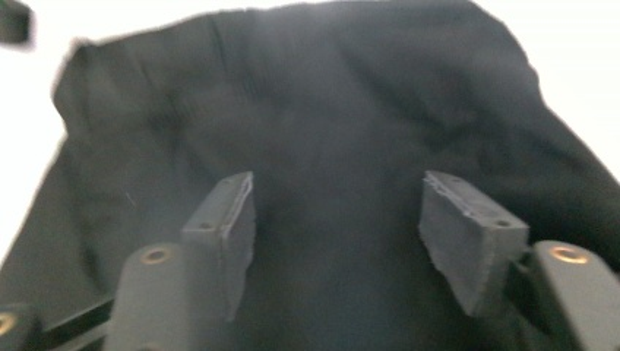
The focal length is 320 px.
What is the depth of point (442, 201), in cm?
8.8
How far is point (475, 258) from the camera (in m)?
0.072
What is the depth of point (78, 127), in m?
0.165
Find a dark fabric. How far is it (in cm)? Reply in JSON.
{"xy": [338, 97], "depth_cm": 15.1}
